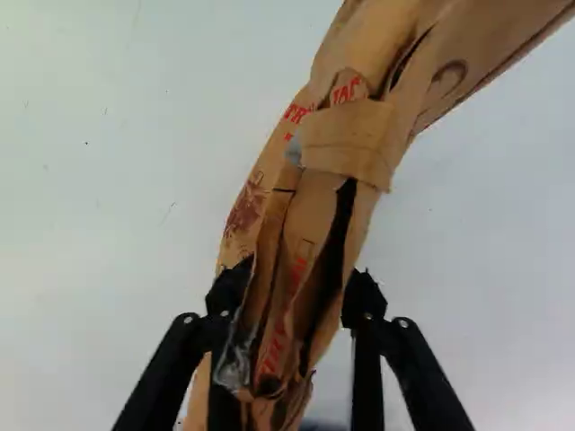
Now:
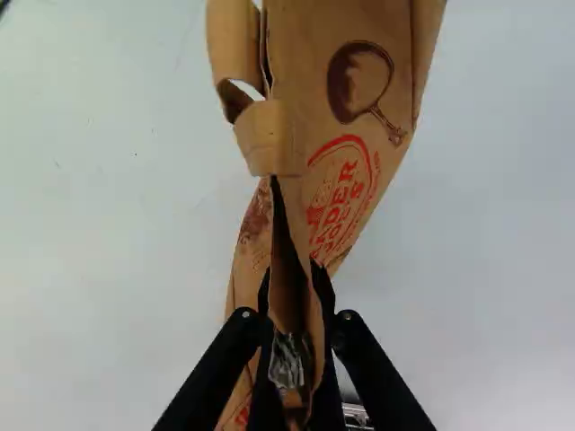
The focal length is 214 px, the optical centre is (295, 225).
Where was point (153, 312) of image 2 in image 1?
[120, 340]
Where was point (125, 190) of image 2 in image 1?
[73, 191]
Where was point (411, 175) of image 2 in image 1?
[448, 171]
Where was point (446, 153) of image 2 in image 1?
[496, 142]
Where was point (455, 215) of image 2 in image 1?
[501, 223]
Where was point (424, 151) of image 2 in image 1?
[468, 138]
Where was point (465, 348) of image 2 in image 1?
[498, 379]
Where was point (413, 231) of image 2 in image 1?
[447, 243]
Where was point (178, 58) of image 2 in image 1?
[133, 10]
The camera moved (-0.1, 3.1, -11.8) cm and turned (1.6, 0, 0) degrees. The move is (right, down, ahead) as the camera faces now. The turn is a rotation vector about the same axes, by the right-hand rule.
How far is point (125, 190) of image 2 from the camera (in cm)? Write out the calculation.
Match in image 1: (73, 191)
Lens distortion: too large to triangulate
Depth ≈ 48.3 cm
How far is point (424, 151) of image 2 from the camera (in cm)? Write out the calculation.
Match in image 1: (468, 138)
Lens distortion: small
Without the rotation = (468, 138) rotated by (-1.6, 0, 0) degrees = (466, 145)
Disparity in x = 466 - 424 = 42 px
Pixels from centre = 466 - 295 = 171 px
Depth = (focal length × move right - pixels from centre × move ahead) / disparity = (214 × (-0.1) - 171 × (-11.8)) / 42 = (-21.4 - (-2017.8)) / 42 = 1996.4 / 42 = 47.5 cm
